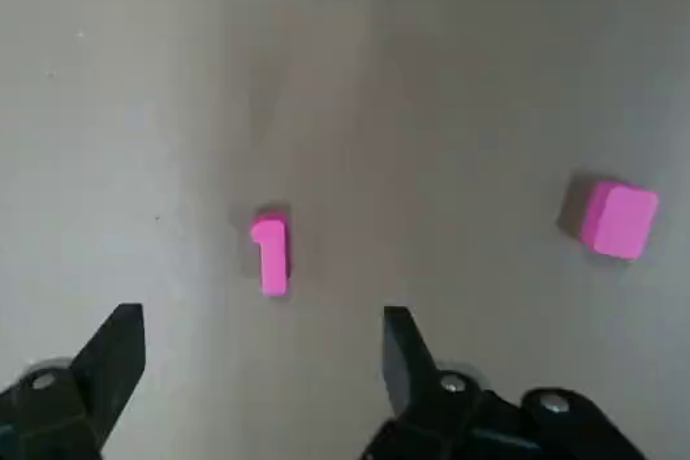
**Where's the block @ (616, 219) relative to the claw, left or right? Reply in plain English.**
From the hand's current position, the block @ (616, 219) is to the right.

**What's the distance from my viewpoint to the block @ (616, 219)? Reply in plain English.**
The range from the camera to the block @ (616, 219) is 230 mm.

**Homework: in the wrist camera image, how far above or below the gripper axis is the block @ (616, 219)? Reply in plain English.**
Aligning the fingers with the block @ (616, 219), as seen in the wrist camera, takes a vertical move of 13 mm up.

